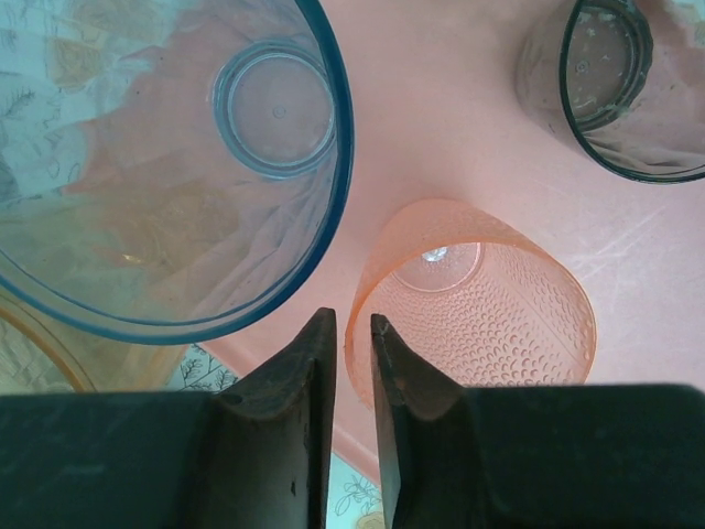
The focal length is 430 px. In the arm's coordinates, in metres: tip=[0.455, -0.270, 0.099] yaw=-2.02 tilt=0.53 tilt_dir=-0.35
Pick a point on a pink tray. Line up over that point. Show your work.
Pink tray: pixel (444, 129)
Going straight down, the gripper lands at: (362, 248)
Offset right in the image: about 0.038 m
Offset up in the image: about 0.061 m
Image right, in the arm's axes = (cos(yaw), sin(yaw)) = (cos(-2.02), sin(-2.02)) = (-0.434, -0.901)
Image up, in the arm's axes = (-sin(yaw), cos(yaw)) = (0.901, -0.434)
Move = offset right * image right + offset up * image up = 0.038 * (-0.434, -0.901) + 0.061 * (0.901, -0.434) = (0.038, -0.061) m
Target = tip + move = (0.455, -0.270) + (0.038, -0.061) = (0.493, -0.331) m
Distance to move = sqrt(0.038^2 + (-0.061)^2) = 0.072 m
Lined up before the move (within 0.02 m)? 0.072 >= 0.02, so no
